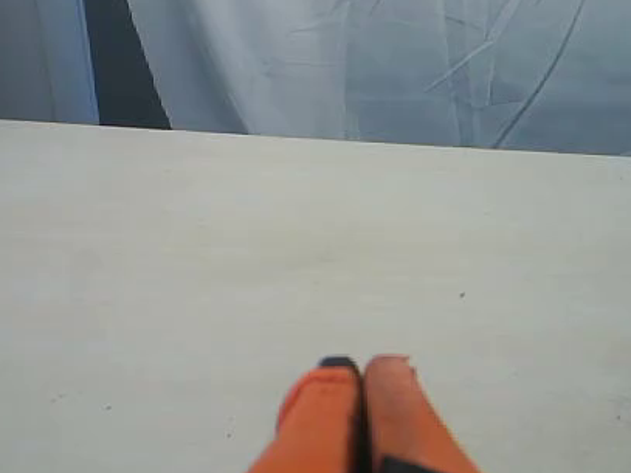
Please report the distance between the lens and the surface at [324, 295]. About 49.4 cm
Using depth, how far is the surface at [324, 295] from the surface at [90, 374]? About 14.9 cm
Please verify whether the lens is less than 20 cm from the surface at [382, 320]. No
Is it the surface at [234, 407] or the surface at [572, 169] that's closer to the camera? The surface at [234, 407]
